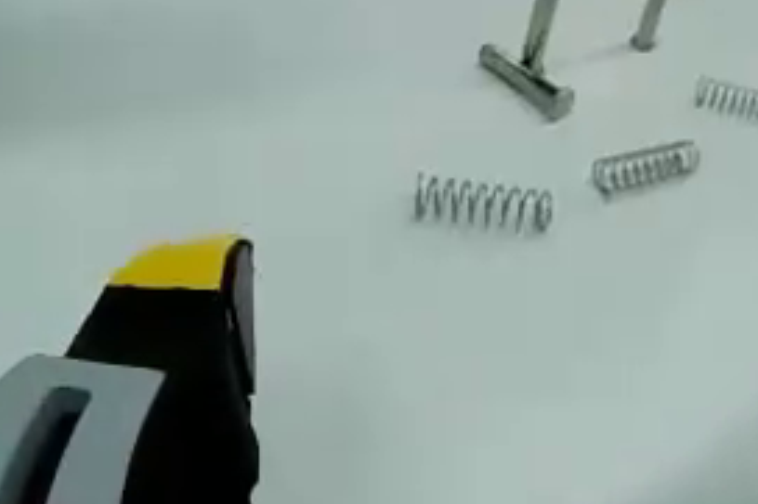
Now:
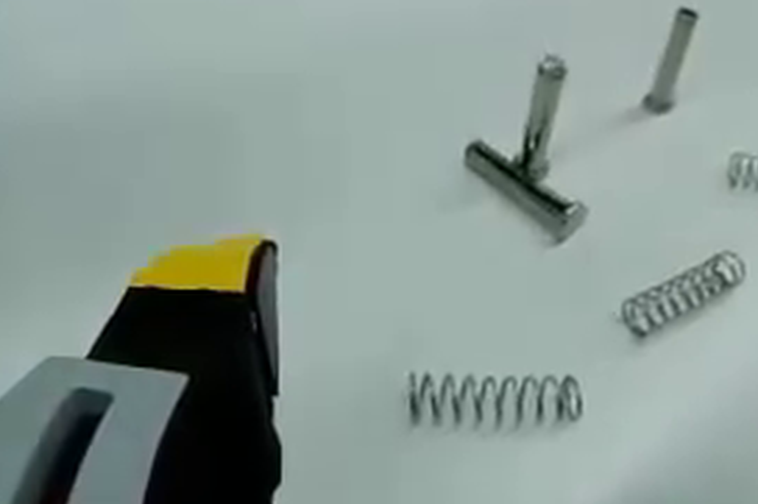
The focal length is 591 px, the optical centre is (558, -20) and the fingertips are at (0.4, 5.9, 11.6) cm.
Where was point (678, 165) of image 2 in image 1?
[654, 87]
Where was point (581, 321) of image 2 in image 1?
[561, 177]
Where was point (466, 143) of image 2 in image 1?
[479, 46]
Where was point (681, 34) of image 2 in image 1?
out of view
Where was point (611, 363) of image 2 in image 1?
[582, 213]
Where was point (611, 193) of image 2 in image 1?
[595, 97]
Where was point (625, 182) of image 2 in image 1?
[608, 92]
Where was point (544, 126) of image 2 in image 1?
[543, 36]
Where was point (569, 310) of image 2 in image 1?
[552, 165]
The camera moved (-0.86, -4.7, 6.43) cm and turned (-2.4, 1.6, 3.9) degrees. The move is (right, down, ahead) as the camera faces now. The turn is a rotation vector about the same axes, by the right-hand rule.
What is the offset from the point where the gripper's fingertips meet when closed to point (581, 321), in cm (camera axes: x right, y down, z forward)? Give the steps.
Same point in image 1: (561, 177)
Lens distortion: too large to triangulate
Estimated depth ≈ 18.5 cm
Right of the camera ≈ 0.8 cm
Down from the camera ≈ 12.2 cm
Offset = (right, down, depth) − fingertips = (0.8, 12.2, 18.5) − (0.4, 5.9, 11.6) = (0.4, 6.3, 6.9) cm
Between the fingers? no
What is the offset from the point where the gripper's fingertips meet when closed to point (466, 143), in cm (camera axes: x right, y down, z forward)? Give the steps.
Same point in image 1: (479, 46)
Lens distortion: small
Corrected for the turn = (479, 46) rotated by (2.4, -1.6, -3.9) degrees = (466, 27)
Shift in y = 27 − 143 = -116 px
Pixels from centre = 27 − (-20) = 47 px
Depth = (focal length × move down − pixels from centre × move ahead) ÷ shift = (591 × (-4.7) − 47 × 6.43) ÷ (-116) = (-2777.7 − 302.21) ÷ (-116) = -3079.91 ÷ (-116) = 26.6 cm
Right of the camera ≈ -4.3 cm
Down from the camera ≈ 7.6 cm
Offset = (right, down, depth) − fingertips = (-4.3, 7.6, 26.6) − (0.4, 5.9, 11.6) = (-4.7, 1.7, 15.0) cm
Between the fingers? no
